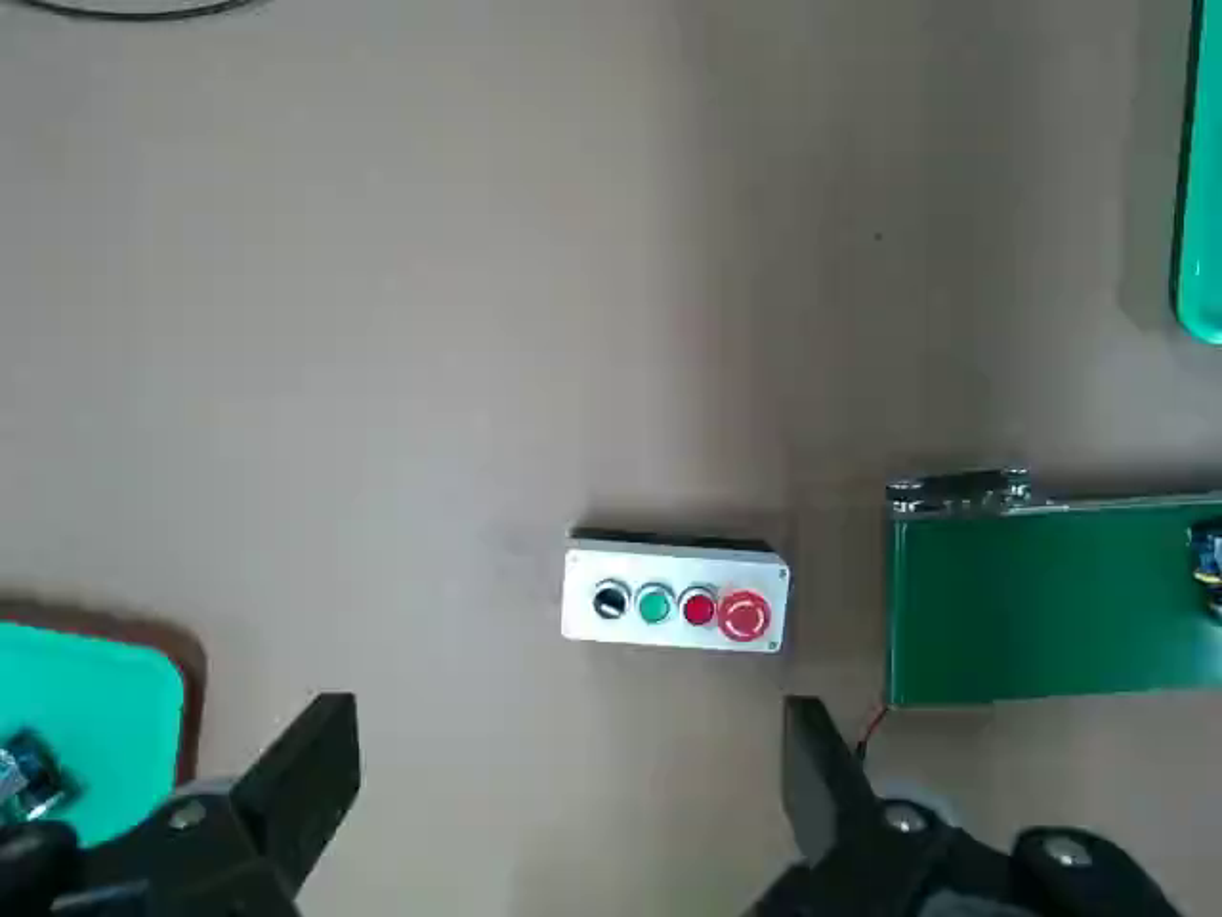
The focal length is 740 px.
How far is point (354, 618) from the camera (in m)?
0.630
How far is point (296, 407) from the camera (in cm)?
60.0
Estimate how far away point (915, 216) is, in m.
0.584
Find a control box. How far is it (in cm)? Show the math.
Location: (697, 593)
Edges: (563, 583), (786, 599)
Size in the image = √((786 − 563)² + (599 − 583)²) = 224 px
Real size ≈ 16.9 cm
Depth = focal length × real size / size in the image = 740 × 16.9 / 224 = 55.8 cm
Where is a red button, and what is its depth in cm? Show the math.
Location: (745, 616)
Edges: (718, 616), (770, 616)
Size in the image = 770 − 718 = 52 px
Real size ≈ 3.8 cm
Depth = focal length × real size / size in the image = 740 × 3.8 / 52 = 54.1 cm
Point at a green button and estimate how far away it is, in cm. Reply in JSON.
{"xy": [655, 602], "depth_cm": 55.2}
